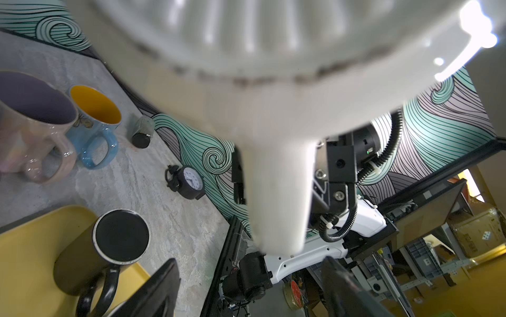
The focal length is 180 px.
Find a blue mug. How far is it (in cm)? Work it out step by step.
Location: (96, 124)
Edges: (91, 169), (96, 90)
Apparent size = sqrt((96 - 91)^2 + (169 - 90)^2) = 79 px
Physical size: about 14.4 cm
Distance from the camera = focal length * physical size / apparent size = 180 * 14.4 / 79 = 32.8 cm
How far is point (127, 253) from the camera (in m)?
0.246
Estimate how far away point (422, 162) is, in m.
0.646
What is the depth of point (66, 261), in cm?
23.9
